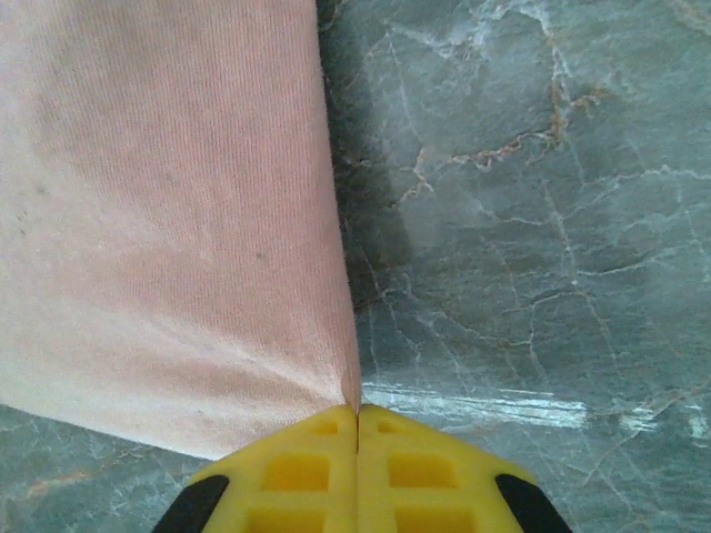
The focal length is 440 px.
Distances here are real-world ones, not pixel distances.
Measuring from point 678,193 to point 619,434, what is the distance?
56 millimetres

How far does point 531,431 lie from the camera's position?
0.107 m

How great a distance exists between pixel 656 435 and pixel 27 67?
7.22 inches

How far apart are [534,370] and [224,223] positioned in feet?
0.280

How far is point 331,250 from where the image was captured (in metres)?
0.110

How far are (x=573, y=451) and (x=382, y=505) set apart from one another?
7.0 centimetres

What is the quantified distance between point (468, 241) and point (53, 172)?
0.117 m

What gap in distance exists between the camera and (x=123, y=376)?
0.139 metres

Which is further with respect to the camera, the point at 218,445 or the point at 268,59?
the point at 218,445

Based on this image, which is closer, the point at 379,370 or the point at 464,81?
the point at 464,81

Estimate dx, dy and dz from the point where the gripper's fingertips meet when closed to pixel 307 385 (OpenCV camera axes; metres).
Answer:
(-0.015, -0.002, 0.024)

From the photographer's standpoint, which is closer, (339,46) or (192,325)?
(339,46)

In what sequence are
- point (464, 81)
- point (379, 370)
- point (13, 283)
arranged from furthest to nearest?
point (13, 283)
point (379, 370)
point (464, 81)

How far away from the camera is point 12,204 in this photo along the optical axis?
0.134 m

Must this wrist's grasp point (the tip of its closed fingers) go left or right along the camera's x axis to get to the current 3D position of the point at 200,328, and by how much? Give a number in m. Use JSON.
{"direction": "left", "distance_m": 0.045}

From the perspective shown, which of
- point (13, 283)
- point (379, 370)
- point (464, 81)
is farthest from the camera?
point (13, 283)

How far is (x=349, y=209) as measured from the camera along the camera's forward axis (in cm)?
11.1

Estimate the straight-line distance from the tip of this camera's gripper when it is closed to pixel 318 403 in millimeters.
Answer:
27

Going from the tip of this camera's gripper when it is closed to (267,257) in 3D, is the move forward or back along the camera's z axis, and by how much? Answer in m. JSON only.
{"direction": "forward", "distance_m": 0.019}

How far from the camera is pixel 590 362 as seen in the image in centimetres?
9.8

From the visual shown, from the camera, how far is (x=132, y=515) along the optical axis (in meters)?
0.175

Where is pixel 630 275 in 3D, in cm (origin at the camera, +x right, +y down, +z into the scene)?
(5.7, 0.3, 9.1)

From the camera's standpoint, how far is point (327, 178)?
0.349 feet

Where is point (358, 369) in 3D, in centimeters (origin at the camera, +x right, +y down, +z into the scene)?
(0.0, 2.8, 11.4)

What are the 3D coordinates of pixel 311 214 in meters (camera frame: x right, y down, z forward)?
(-0.012, -0.012, 0.108)

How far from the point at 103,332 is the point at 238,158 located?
76 millimetres

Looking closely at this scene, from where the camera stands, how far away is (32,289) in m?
0.141
